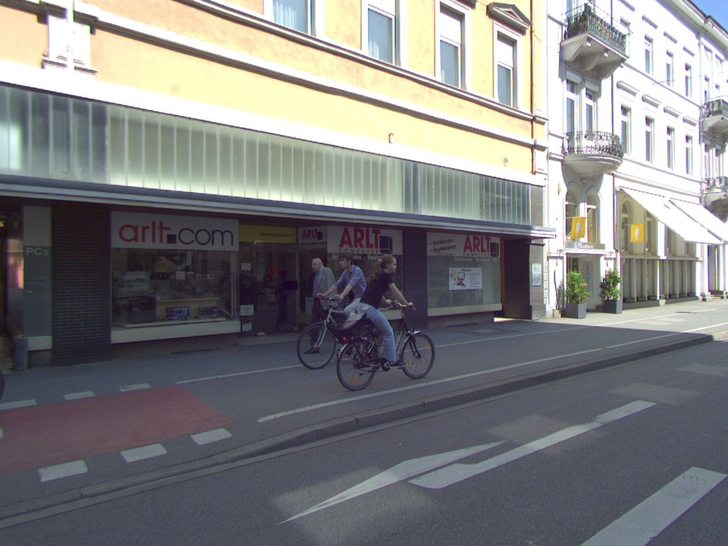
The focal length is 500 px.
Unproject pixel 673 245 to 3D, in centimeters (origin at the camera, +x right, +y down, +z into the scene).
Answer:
(1545, -130, 2391)

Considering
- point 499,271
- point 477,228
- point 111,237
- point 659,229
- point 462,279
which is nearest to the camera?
point 111,237

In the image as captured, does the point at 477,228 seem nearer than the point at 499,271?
Yes

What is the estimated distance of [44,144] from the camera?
8.11m

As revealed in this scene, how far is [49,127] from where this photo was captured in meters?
8.09

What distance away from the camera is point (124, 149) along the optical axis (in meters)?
9.37

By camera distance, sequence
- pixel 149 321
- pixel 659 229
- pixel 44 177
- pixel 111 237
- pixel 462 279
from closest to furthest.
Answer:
pixel 44 177 < pixel 111 237 < pixel 149 321 < pixel 462 279 < pixel 659 229

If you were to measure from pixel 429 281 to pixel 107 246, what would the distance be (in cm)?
755

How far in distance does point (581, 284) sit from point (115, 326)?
14.2m

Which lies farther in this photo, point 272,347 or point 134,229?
point 272,347

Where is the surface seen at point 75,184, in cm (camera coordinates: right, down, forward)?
(-416, -124, 747)

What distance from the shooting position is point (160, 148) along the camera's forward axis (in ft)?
32.4

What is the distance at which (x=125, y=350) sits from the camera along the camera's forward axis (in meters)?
8.91

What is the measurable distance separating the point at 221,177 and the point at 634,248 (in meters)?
17.9

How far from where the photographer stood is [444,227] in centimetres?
1207

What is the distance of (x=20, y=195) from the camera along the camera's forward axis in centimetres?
712

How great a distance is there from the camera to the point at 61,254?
821 centimetres

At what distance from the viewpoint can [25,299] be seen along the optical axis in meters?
7.93

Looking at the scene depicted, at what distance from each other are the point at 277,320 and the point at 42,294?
6482mm

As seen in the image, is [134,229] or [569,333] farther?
[569,333]

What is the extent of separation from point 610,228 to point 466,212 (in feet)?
28.6

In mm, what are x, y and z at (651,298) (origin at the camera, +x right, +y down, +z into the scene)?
(12840, 1114, 21489)

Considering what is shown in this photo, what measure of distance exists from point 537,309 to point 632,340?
5.12 metres
